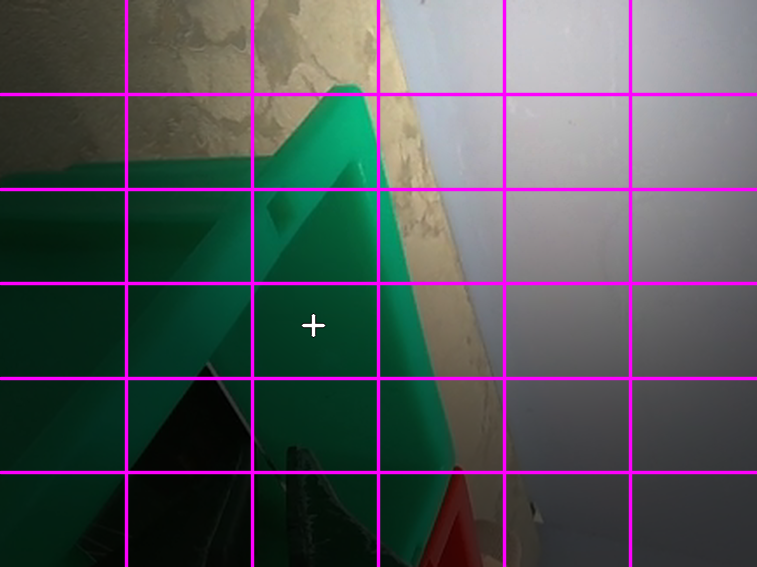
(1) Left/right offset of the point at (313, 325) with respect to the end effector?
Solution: right by 1.0 centimetres
